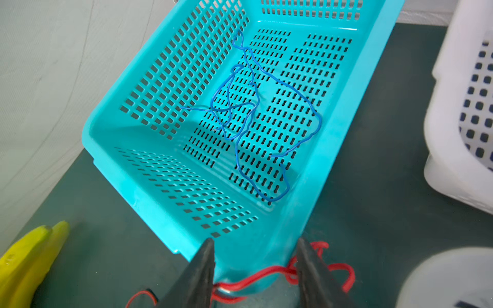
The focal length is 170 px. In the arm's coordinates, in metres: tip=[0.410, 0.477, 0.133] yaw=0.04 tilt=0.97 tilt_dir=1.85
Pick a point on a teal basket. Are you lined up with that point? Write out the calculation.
Teal basket: pixel (160, 152)
Spot straight below the gripper: (257, 247)
Offset right in the picture: about -0.162 m
Offset up in the picture: about 0.111 m
Picture right, in the arm's axes = (cos(yaw), sin(yaw)) = (cos(0.04), sin(0.04)) = (0.999, 0.040)
Picture up, in the arm's axes = (-sin(yaw), cos(yaw)) = (-0.040, 0.999)
Move = offset right * picture right + offset up * picture up = -0.162 * (0.999, 0.040) + 0.111 * (-0.040, 0.999) = (-0.166, 0.104) m
New position = tip + move = (0.410, 0.477) + (-0.166, 0.104) = (0.244, 0.581) m
Distance to move = sqrt((-0.166)^2 + 0.104^2) = 0.196 m
Lined up (within 0.02 m)? 0.196 >= 0.02, so no
